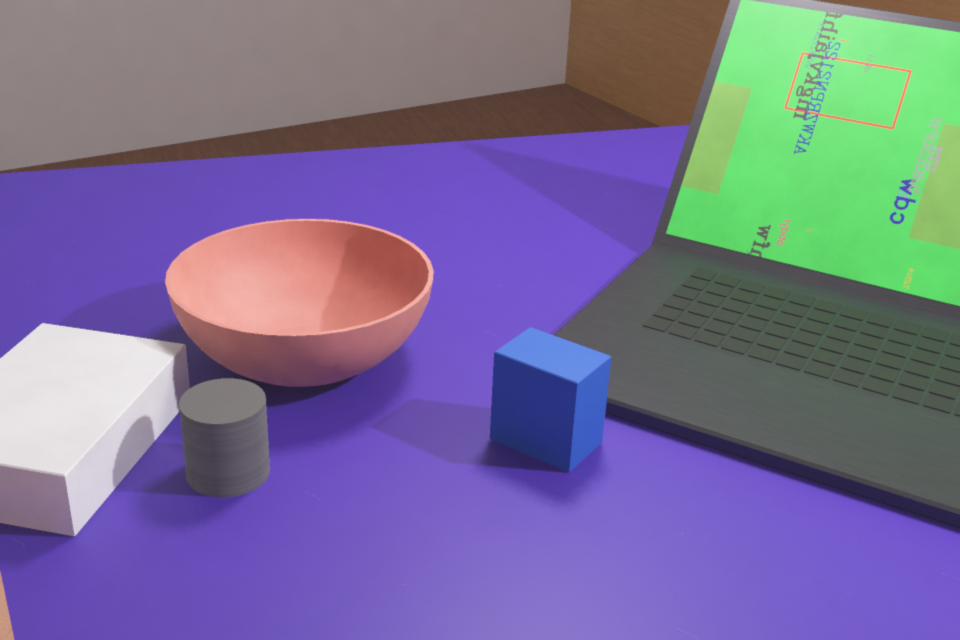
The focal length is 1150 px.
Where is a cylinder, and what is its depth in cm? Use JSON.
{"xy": [225, 437], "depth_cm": 61.7}
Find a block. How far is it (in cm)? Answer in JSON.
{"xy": [549, 398], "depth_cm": 65.5}
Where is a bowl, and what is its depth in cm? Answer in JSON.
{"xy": [300, 298], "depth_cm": 81.6}
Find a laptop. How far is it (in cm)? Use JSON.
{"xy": [807, 259], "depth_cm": 88.0}
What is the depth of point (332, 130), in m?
3.627
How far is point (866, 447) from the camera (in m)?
0.681
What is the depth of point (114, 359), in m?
0.683
